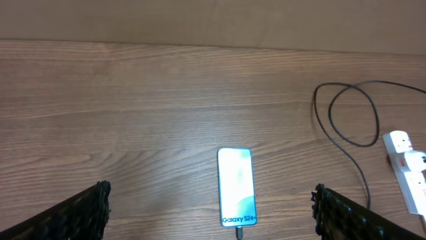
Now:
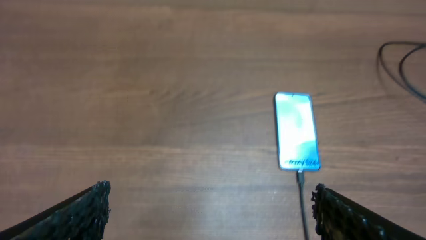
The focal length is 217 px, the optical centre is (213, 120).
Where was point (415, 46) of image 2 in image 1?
[344, 86]
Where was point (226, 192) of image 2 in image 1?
out of view
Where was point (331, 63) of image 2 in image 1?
[271, 108]
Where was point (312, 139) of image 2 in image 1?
[251, 194]
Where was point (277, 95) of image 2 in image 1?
[220, 150]
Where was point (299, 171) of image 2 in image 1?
[239, 226]
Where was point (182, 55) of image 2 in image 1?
[123, 108]
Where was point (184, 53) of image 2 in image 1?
[125, 106]
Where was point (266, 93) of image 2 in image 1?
[210, 147]
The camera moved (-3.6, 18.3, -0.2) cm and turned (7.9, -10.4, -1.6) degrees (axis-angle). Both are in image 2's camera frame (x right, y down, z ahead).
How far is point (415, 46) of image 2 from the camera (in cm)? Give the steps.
Match in image 1: (344, 86)
Lens distortion: small
Without the rotation = (344, 86) rotated by (-7.9, 10.4, 1.6) degrees = (404, 118)
Shift in y = 118 - 46 = 72 px
Pixels from centre = 118 - 120 = -2 px
Depth = (focal length * move down - pixels from centre * move ahead) / shift = (217 * 18.3 - (-2) * (-0.2)) / 72 = (3971.1 - 0.4) / 72 = 3970.7 / 72 = 55.1 cm
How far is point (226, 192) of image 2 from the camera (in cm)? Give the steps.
Match in image 1: out of view, so can't triangulate
Depth by eye ~ 37.2 cm
